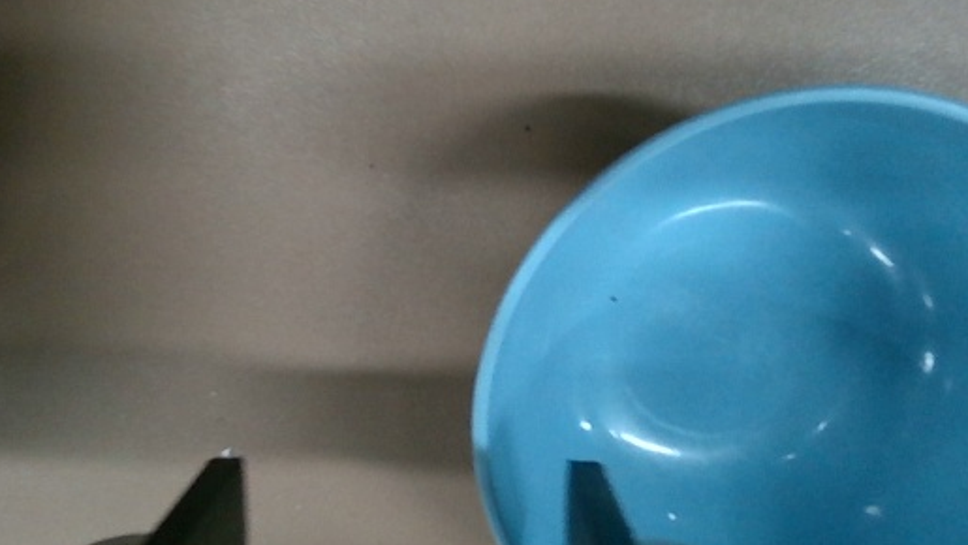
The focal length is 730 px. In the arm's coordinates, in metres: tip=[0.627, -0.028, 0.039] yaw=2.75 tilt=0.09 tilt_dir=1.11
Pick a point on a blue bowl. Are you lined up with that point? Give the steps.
Blue bowl: at (779, 320)
Where the gripper would land: (413, 439)
Gap right in the picture ~ 0.095 m
Gap up in the picture ~ 0.036 m
Picture right, in the arm's axes = (cos(yaw), sin(yaw)) = (cos(2.75), sin(2.75)) = (-0.924, 0.382)
Picture up, in the arm's axes = (-sin(yaw), cos(yaw)) = (-0.382, -0.924)
Move = gap right * picture right + gap up * picture up = 0.095 * (-0.924, 0.382) + 0.036 * (-0.382, -0.924) = (-0.102, 0.003) m
Goal = tip + move = (0.627, -0.028) + (-0.102, 0.003) = (0.525, -0.025) m
Distance to move = sqrt((-0.102)**2 + 0.003**2) = 0.102 m
Lined up (within 0.02 m)? 0.102 >= 0.02, so no
